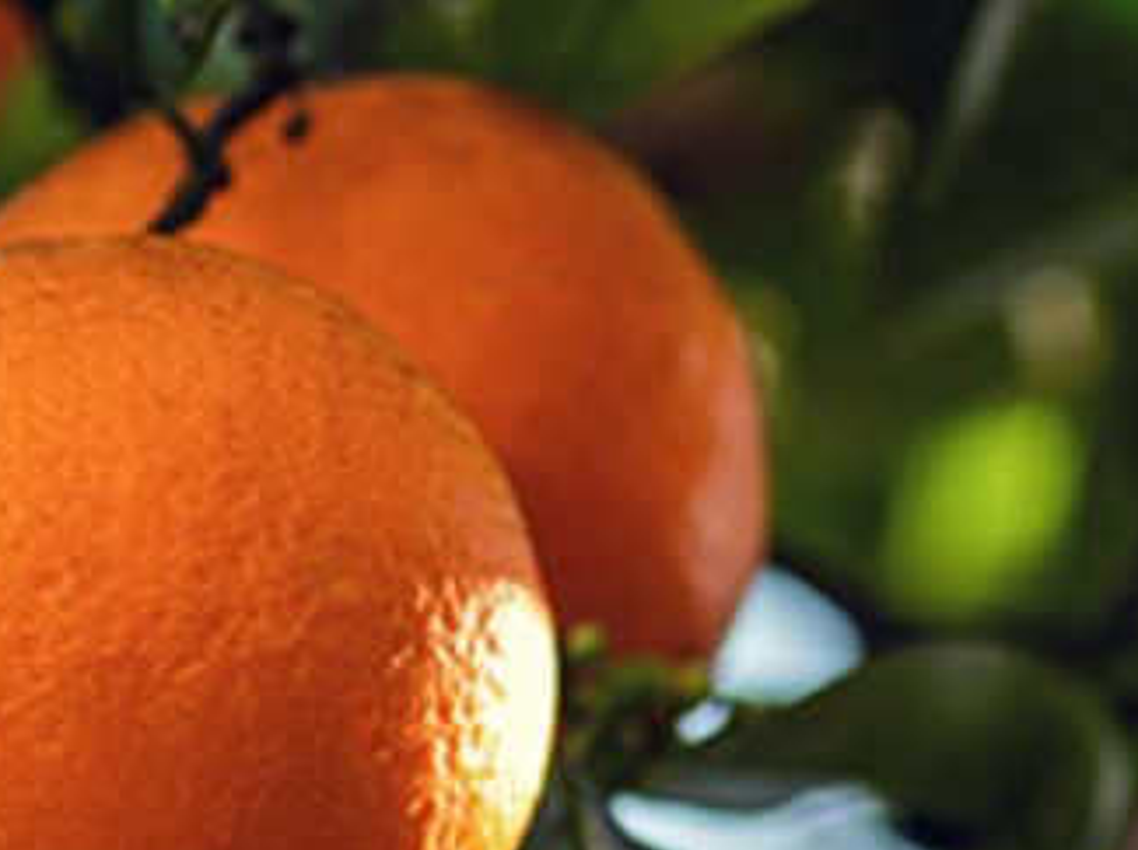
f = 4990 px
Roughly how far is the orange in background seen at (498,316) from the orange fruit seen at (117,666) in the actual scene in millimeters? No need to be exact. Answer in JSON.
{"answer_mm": 74}
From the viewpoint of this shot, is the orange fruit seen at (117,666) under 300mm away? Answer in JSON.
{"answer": false}
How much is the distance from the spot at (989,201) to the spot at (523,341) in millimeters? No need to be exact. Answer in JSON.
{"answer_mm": 145}
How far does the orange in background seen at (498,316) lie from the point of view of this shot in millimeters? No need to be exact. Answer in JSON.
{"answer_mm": 454}
